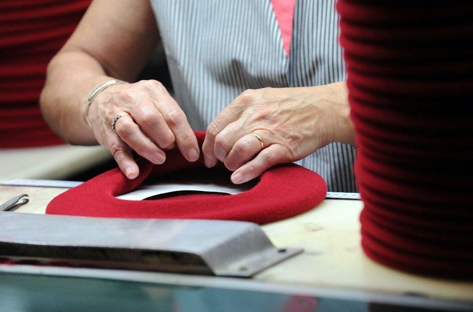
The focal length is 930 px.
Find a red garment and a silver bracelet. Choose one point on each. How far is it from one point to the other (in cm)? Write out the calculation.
Red garment: pixel (242, 205), depth ≈ 78.6 cm
Silver bracelet: pixel (97, 92), depth ≈ 108.7 cm
Difference across the image ≈ 20.3 cm
Depth difference = 108.7 − 78.6 = 30.1 cm
Total distance = √(difference across the image² + depth difference²) = √(20.3² + 30.1²) = 36.3 cm
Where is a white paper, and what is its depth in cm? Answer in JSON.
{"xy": [179, 187], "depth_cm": 88.8}
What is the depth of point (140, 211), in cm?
79.1
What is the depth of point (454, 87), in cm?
62.9
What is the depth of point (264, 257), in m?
0.711
